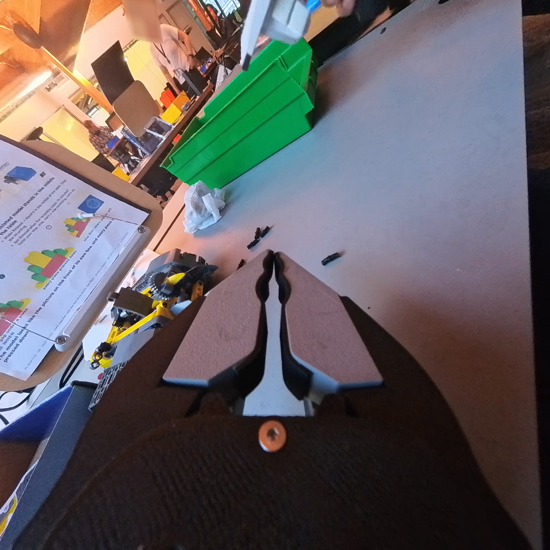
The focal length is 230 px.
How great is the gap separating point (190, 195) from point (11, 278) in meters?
0.28

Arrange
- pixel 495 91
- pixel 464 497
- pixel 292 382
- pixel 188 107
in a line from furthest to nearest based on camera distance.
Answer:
1. pixel 188 107
2. pixel 495 91
3. pixel 292 382
4. pixel 464 497

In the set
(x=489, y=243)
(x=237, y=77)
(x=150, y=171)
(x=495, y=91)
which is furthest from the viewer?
(x=150, y=171)

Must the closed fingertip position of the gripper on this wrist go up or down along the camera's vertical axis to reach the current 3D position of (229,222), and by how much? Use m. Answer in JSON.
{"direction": "up", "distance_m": 0.070}

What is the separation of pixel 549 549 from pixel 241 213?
1.213 ft

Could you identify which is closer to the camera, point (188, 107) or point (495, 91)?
point (495, 91)

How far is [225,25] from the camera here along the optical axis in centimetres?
323.7

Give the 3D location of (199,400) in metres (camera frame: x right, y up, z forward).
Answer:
(-0.020, -0.033, 0.060)

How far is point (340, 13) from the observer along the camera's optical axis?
252 millimetres

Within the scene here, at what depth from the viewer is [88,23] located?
4.65 metres

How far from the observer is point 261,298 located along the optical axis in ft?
0.34

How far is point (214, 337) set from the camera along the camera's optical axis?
0.08 metres

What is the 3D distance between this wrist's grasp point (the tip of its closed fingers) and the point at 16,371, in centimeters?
38.2

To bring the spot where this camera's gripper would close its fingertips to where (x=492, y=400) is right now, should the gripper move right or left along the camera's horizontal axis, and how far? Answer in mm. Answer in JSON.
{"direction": "right", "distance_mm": 97}

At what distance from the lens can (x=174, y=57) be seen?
2.72 metres

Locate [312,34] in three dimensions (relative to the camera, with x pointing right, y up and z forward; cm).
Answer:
(7.7, 49.3, 47.4)

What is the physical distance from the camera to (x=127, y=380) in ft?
0.21

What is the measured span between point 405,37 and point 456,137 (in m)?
0.28

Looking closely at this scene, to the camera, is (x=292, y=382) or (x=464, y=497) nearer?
(x=464, y=497)

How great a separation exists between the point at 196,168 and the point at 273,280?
33.5 centimetres

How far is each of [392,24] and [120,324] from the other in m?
0.62

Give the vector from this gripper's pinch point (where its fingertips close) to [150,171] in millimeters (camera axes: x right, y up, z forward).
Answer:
(-945, 772, 1596)

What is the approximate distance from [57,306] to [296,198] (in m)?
0.36

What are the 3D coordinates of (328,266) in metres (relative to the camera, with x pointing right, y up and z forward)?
(0.047, 0.007, 0.200)

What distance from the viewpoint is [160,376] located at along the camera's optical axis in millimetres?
66

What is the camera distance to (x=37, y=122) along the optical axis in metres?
4.79

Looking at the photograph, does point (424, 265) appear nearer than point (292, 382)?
No
